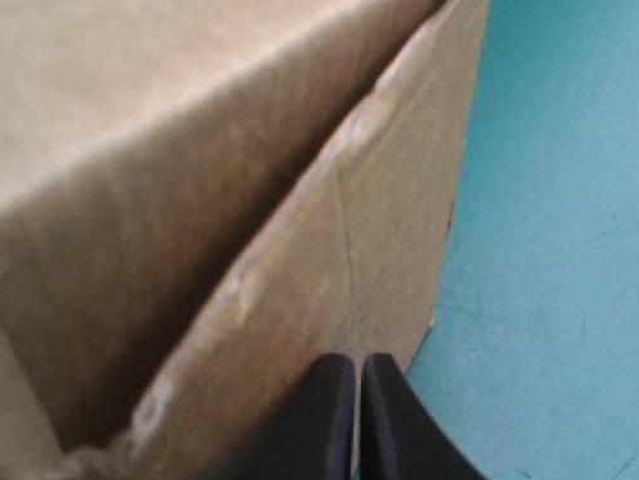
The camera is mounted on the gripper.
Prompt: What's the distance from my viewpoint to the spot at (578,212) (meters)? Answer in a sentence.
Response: The estimated depth of the spot at (578,212) from the camera is 0.279 m.

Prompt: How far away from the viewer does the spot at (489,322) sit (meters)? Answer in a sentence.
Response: Judging by eye, the spot at (489,322) is 0.262 m from the camera.

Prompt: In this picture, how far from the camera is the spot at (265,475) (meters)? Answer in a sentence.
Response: Along the camera's viewing axis, the spot at (265,475) is 0.078 m out.

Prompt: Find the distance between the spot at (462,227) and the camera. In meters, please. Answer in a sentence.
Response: Judging by eye, the spot at (462,227) is 0.281 m from the camera.

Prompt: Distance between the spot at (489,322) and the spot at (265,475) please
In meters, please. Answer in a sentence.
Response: The spot at (489,322) and the spot at (265,475) are 0.199 m apart.

